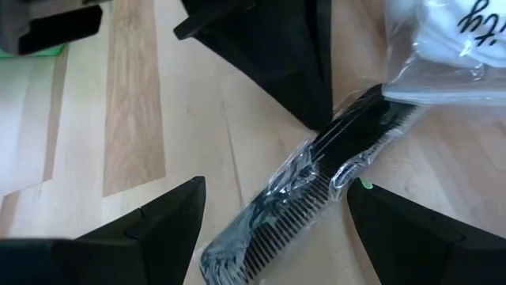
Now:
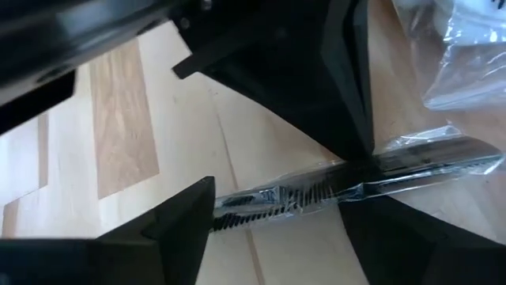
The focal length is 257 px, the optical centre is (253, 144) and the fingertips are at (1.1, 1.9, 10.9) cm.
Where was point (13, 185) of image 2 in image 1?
[15, 176]
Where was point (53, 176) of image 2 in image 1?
[58, 172]
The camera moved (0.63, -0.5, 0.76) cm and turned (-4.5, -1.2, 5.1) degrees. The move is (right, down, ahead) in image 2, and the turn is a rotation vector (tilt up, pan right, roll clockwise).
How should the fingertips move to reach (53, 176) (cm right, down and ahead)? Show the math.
Same point in image 1: (58, 172)
Lens distortion: small
Without the rotation = (58, 172) rotated by (4.5, 1.2, -5.1) degrees = (70, 168)
Disparity in x = 70 - 53 = 17 px
Pixels from centre = 70 - 253 = -183 px
Depth = (focal length * move right - pixels from centre * move ahead) / disparity = (257 * 0.63 - (-183) * 0.76) / 17 = (161.91 - (-139.08)) / 17 = 300.99 / 17 = 17.7 cm
Right of the camera ~ -14.0 cm
Down from the camera ~ 2.3 cm
From the fingertips = (right, down, depth) - fingertips = (-14.0, 2.3, 17.7) - (1.1, 1.9, 10.9) = (-15.1, 0.4, 6.8) cm
If I closed now, would that point be between the fingertips? no
